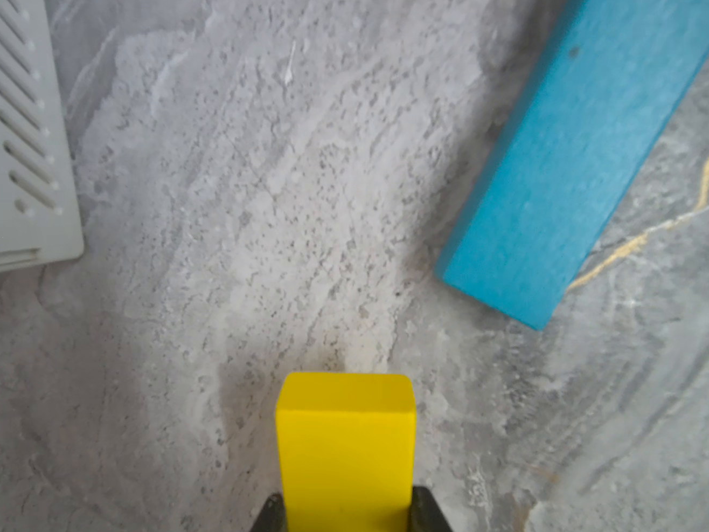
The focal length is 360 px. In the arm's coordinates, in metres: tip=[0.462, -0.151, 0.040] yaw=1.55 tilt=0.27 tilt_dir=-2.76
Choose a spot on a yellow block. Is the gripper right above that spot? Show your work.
Yellow block: pixel (347, 418)
Where the gripper would land: (347, 504)
Error right in the picture ≈ 0.002 m
Error up in the picture ≈ 0.031 m
Picture right, in the arm's axes = (cos(yaw), sin(yaw)) = (cos(1.55), sin(1.55)) = (0.021, 1.000)
Picture up, in the arm's axes = (-sin(yaw), cos(yaw)) = (-1.000, 0.021)
Move = error right · picture right + error up · picture up = 0.002 · (0.021, 1.000) + 0.031 · (-1.000, 0.021) = (-0.031, 0.003) m
New position = tip + move = (0.462, -0.151) + (-0.031, 0.003) = (0.431, -0.148) m
Length of the move = √((-0.031)² + 0.003²) = 0.031 m
Lined up (within 0.02 m)? 0.031 ≥ 0.02, so no
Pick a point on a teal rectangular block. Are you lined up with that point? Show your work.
Teal rectangular block: pixel (634, 36)
Where the gripper would land: (347, 504)
Error right in the picture ≈ 0.062 m
Error up in the picture ≈ 0.104 m
Picture right, in the arm's axes = (cos(yaw), sin(yaw)) = (cos(1.55), sin(1.55)) = (0.021, 1.000)
Picture up, in the arm's axes = (-sin(yaw), cos(yaw)) = (-1.000, 0.021)
Move = error right · picture right + error up · picture up = 0.062 · (0.021, 1.000) + 0.104 · (-1.000, 0.021) = (-0.103, 0.064) m
New position = tip + move = (0.462, -0.151) + (-0.103, 0.064) = (0.359, -0.087) m
Length of the move = √((-0.103)² + 0.064²) = 0.121 m
Lined up (within 0.02 m)? 0.121 ≥ 0.02, so no
